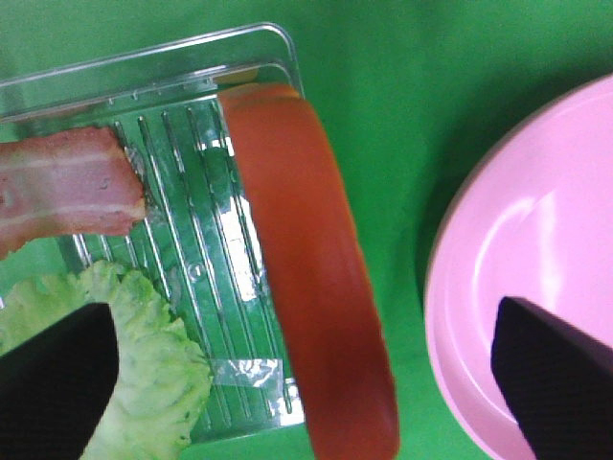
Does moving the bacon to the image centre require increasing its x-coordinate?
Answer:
yes
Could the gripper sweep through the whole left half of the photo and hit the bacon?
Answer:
yes
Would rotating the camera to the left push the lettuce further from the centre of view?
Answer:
no
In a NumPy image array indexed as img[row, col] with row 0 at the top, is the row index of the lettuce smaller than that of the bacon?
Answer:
no
